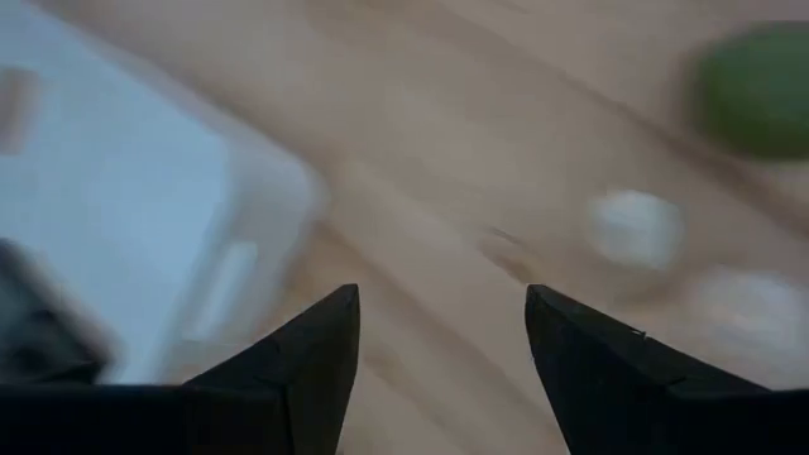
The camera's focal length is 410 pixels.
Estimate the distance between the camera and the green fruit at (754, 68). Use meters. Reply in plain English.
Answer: Roughly 0.140 m.
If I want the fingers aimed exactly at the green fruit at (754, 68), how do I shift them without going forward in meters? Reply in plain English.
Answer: Move the gripper 0.108 m right and 0.058 m up.
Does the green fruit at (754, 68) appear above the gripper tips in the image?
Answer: Yes.
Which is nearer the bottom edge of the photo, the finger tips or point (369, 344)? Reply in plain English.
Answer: Point (369, 344) is nearer the bottom of the photo than the finger tips.
